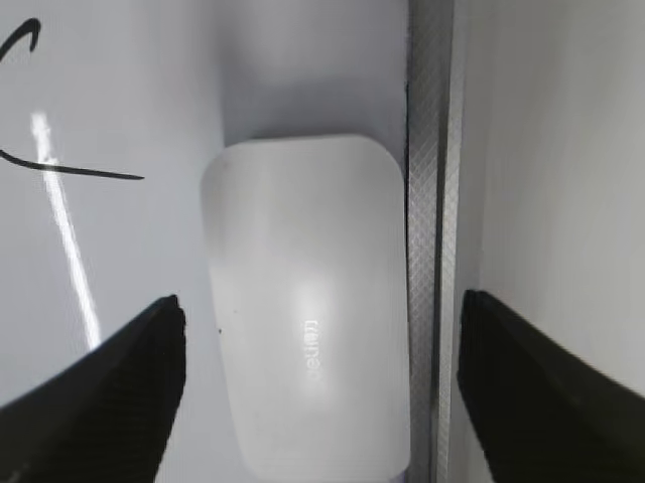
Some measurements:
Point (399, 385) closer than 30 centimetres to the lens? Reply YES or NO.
YES
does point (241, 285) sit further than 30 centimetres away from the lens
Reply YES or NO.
NO
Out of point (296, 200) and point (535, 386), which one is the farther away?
Point (296, 200)
